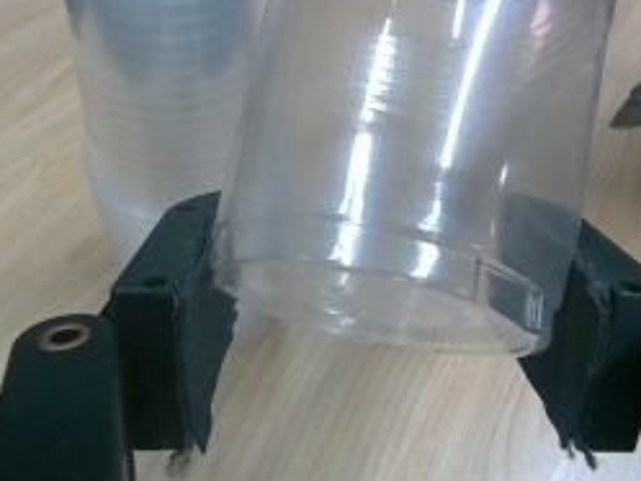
The camera's distance to the point at (402, 453) comes out to 22.6cm.
A string stretched from the point at (402, 453) to the point at (263, 232) would measure 17.8cm.
The scene depth at the point at (480, 448) is 23.0cm.
In camera coordinates, the point at (263, 232) has a depth of 7.6cm.
The camera sees the point at (29, 168) at a depth of 30.8cm.
